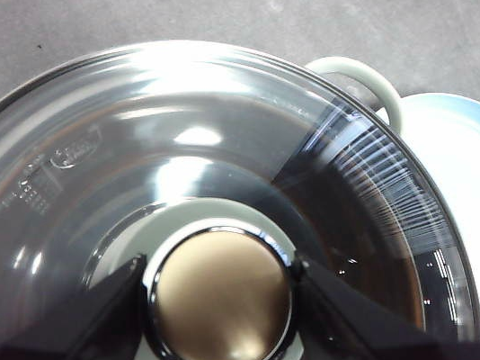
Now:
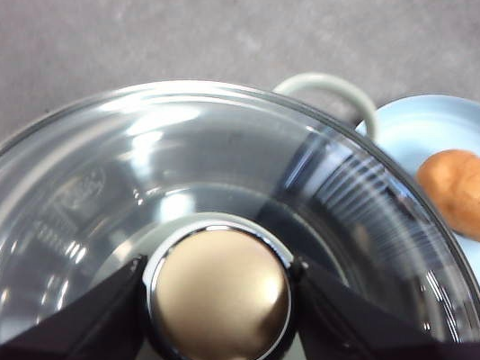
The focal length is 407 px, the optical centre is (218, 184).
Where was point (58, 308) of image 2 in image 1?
[37, 277]
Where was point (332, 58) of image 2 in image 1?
[355, 36]
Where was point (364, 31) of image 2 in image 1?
[393, 11]
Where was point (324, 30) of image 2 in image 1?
[352, 2]
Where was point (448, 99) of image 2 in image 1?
[467, 101]
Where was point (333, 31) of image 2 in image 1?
[360, 6]
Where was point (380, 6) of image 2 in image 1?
out of view
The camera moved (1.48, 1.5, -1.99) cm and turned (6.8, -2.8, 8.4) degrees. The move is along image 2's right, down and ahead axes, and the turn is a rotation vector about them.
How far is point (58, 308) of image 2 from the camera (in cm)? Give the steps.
Same point in image 1: (37, 277)
Lens distortion: small
Corrected for the turn = (37, 277) rotated by (-6.8, 2.8, -8.4) degrees = (73, 352)
Disparity in y = 352 − 308 = 44 px
Pixels from centre = 352 − 184 = 168 px
Depth = (focal length × move down − pixels from centre × move ahead) ÷ disparity = (407 × 1.5 − 168 × (-1.99)) ÷ 44 = (610.5 − (-334.32)) ÷ 44 = 944.82 ÷ 44 = 21.5 cm
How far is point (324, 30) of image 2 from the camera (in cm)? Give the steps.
Same point in image 1: (352, 2)
Lens distortion: small
Corrected for the turn = (352, 2) rotated by (-6.8, 2.8, -8.4) degrees = (344, 37)
Disparity in x = 344 − 324 = 20 px
Pixels from centre = 344 − 218 = 126 px
Depth = (focal length × move right − pixels from centre × move ahead) ÷ disparity = (407 × 1.48 − 126 × (-1.99)) ÷ 20 = (602.36 − (-250.74)) ÷ 20 = 853.1 ÷ 20 = 42.7 cm
